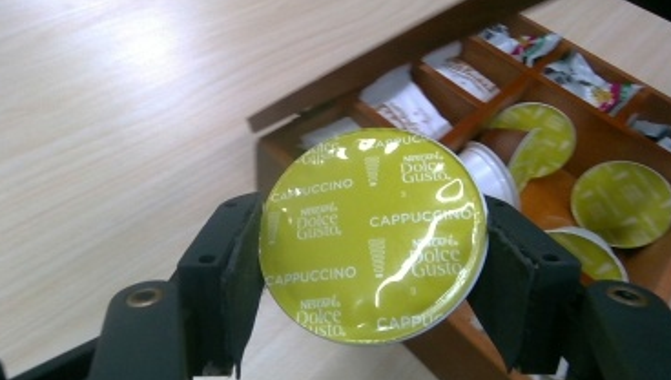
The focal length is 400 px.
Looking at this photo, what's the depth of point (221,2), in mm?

About 371 millimeters.

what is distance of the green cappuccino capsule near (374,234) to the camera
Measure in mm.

About 80 millimeters.

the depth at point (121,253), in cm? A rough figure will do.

About 22 centimeters.

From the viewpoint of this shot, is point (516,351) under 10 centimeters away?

Yes.

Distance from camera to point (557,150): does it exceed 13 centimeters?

Yes.

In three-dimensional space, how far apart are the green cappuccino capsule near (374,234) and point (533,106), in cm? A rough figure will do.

About 23 centimeters.

